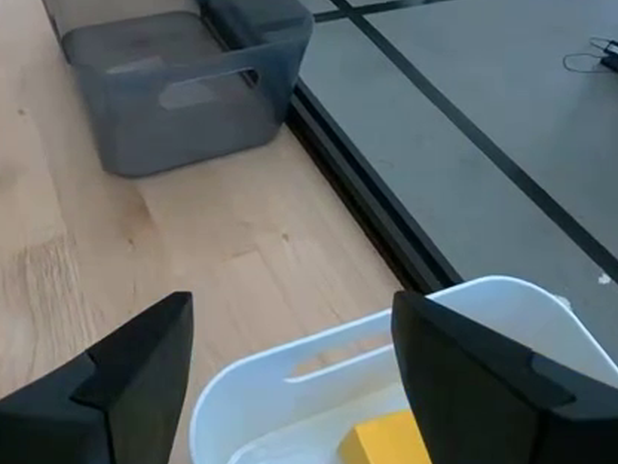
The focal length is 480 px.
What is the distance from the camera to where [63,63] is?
1.127ft

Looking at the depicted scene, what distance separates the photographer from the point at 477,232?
1.495 m

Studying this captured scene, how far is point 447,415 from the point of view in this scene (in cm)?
8.5

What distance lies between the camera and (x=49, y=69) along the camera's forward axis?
336 mm

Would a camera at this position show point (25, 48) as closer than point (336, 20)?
Yes

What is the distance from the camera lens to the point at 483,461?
0.250ft

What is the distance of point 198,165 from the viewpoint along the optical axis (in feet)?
0.995

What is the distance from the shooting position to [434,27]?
2210 millimetres

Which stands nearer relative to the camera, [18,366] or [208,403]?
[208,403]

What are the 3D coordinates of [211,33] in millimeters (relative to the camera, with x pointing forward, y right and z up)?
(394, -82, 166)

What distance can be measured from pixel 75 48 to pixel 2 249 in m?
0.190

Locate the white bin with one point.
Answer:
(511,330)

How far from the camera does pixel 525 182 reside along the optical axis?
1.662m

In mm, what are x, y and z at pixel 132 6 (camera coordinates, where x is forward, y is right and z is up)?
(398, -153, 195)

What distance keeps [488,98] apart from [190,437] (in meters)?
2.007

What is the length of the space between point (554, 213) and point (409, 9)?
1.222 meters

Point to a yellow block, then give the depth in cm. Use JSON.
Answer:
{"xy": [392, 458], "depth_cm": 18.4}

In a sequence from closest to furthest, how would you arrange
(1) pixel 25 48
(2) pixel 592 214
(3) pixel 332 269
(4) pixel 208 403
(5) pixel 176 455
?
(4) pixel 208 403, (5) pixel 176 455, (3) pixel 332 269, (1) pixel 25 48, (2) pixel 592 214

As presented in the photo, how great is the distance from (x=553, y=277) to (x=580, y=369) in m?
1.388
